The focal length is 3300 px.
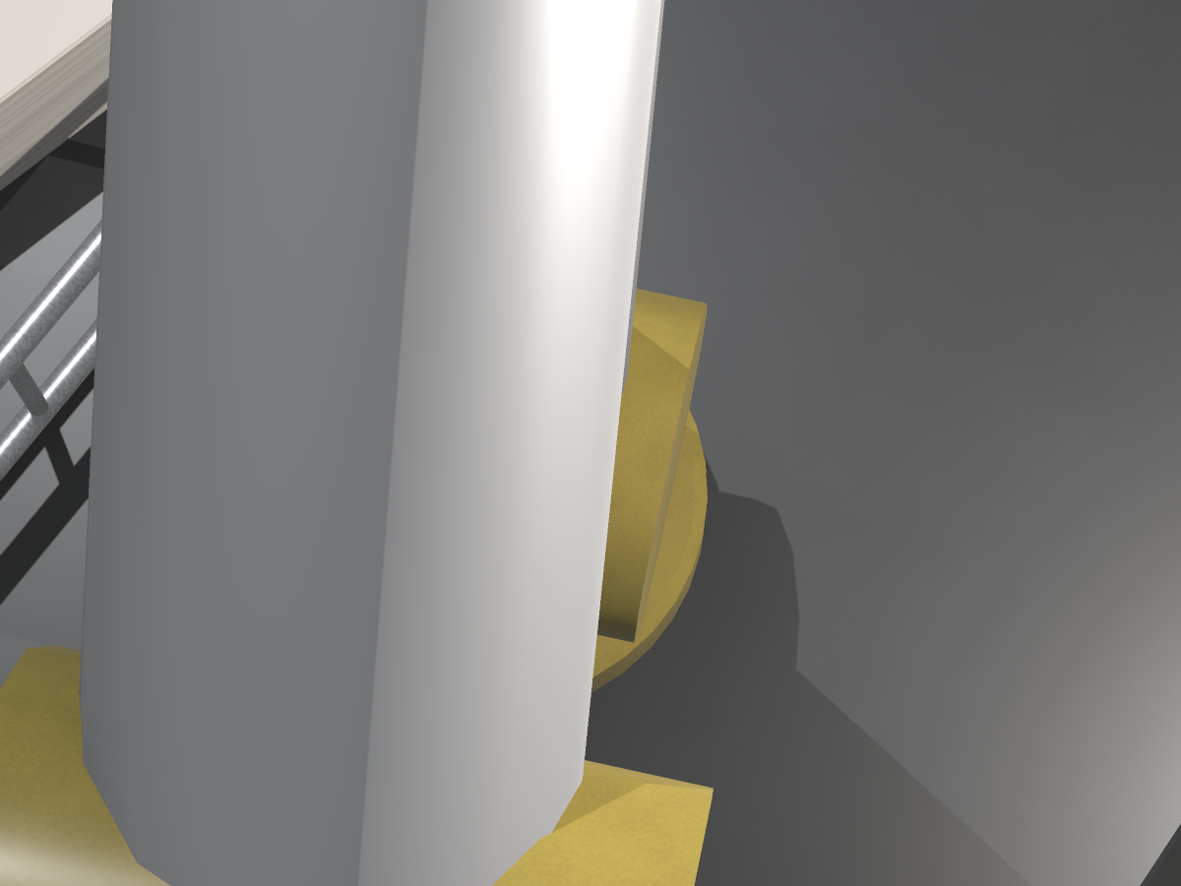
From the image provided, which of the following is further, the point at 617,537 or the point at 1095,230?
the point at 1095,230

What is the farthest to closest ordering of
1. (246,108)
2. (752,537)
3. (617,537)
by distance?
1. (752,537)
2. (617,537)
3. (246,108)

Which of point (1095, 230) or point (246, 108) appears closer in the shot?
point (246, 108)

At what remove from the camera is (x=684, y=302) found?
981 millimetres

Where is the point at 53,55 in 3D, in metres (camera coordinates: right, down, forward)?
(-0.174, -0.126, 1.069)

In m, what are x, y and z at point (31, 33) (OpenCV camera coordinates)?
(-0.181, -0.133, 1.070)

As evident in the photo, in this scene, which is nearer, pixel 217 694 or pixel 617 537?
pixel 217 694

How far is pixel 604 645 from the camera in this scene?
1051mm

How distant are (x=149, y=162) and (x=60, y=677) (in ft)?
0.326

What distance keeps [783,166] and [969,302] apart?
0.259 feet

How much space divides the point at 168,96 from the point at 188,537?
2.55 inches

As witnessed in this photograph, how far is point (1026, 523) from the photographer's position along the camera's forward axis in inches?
43.17

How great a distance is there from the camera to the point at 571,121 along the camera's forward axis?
469mm

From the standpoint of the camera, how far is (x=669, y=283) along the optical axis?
1.117m

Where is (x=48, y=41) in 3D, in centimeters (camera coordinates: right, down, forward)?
(-17.6, -13.0, 107.0)

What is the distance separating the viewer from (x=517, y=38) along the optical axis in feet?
1.503

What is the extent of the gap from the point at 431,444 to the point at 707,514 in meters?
0.627

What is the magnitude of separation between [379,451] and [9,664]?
0.638 metres

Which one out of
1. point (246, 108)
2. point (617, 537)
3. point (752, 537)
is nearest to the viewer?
point (246, 108)

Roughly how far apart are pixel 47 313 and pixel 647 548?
0.718ft

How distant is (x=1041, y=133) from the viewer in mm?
1130

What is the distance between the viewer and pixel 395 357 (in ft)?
1.532

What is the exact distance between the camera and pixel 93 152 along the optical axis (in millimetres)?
1129
